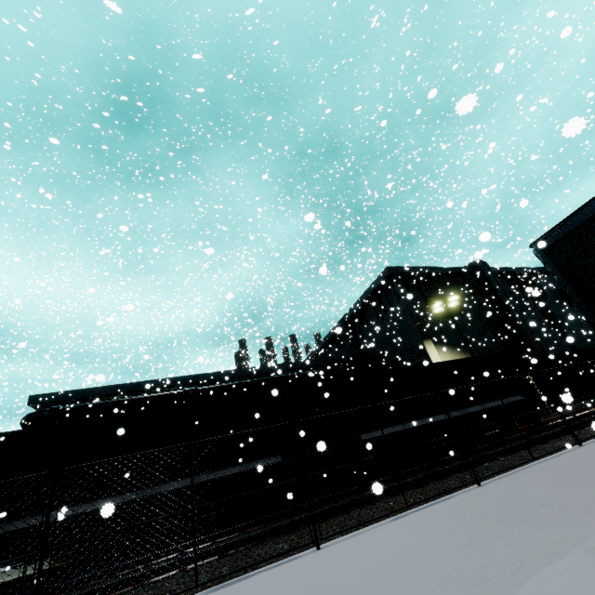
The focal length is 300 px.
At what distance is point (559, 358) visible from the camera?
31.0 metres

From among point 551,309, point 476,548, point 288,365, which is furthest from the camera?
point 551,309

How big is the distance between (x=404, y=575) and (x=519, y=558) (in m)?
1.43

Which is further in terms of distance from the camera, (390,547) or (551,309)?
(551,309)

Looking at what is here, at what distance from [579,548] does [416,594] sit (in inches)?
66.9

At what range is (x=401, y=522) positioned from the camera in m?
5.53

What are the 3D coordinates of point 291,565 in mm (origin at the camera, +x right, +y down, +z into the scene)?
(-98, 4339, 4812)

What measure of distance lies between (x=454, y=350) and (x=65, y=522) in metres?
28.0

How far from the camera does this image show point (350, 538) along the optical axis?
5.44 m

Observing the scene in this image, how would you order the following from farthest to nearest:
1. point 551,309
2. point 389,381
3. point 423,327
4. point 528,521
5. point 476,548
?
point 551,309
point 423,327
point 389,381
point 528,521
point 476,548

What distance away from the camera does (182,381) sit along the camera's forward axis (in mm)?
27172

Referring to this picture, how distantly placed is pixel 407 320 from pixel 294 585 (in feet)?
84.3

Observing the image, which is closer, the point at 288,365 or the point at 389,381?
the point at 389,381

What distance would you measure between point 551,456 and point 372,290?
23.6 meters

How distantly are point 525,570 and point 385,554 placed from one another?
164cm

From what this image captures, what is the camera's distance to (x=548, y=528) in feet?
14.8

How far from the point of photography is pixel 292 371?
104 feet

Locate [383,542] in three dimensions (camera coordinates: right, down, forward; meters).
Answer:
(1.37, 3.90, 4.74)

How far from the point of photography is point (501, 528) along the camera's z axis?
4.27 metres

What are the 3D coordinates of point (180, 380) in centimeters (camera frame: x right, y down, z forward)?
(-1066, 760, 2717)

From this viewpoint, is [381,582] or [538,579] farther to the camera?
[381,582]

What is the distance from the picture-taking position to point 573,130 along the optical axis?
2.24m

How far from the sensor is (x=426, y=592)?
3.28 metres
